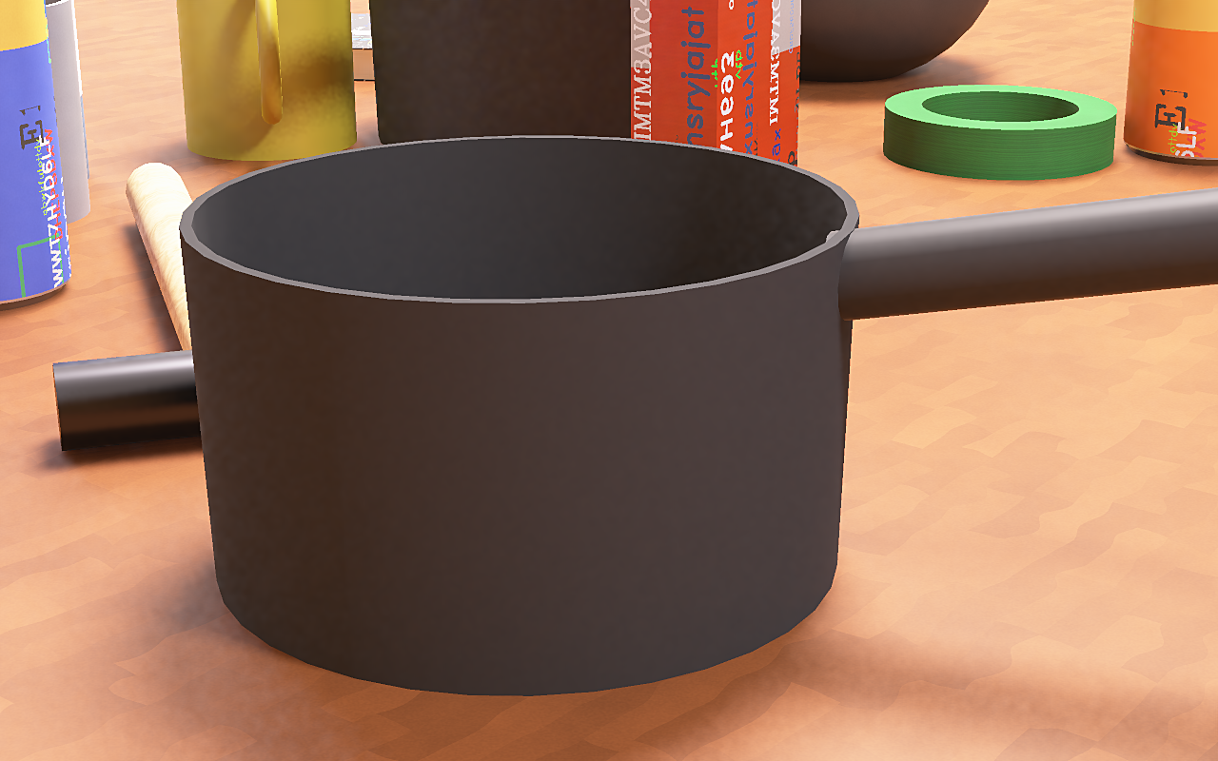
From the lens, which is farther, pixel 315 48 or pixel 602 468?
pixel 315 48

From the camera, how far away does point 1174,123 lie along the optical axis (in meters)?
0.959

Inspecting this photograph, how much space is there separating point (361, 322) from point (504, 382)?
0.111 ft

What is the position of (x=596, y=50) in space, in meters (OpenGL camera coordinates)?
(-0.006, 0.154, -0.938)

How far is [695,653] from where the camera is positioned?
1.539 ft

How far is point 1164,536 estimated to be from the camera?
1.787 feet

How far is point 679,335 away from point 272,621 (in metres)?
0.125

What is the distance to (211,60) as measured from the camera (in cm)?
97.5

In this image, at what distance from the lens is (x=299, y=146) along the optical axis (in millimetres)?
989

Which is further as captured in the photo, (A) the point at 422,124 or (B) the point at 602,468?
(A) the point at 422,124

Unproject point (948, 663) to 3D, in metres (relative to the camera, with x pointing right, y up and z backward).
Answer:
(0.080, -0.067, -0.474)

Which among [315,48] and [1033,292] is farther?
[315,48]

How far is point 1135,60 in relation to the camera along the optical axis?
97.4 cm

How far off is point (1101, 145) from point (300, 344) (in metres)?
0.599

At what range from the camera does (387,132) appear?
3.303ft

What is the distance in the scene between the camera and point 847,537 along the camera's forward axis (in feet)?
1.787

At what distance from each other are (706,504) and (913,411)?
0.198 m

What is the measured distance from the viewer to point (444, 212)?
58.7 cm

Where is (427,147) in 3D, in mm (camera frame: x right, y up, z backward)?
(-52, 67, -579)

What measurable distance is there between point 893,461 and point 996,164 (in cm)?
37.3

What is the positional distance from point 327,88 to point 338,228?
43.6cm
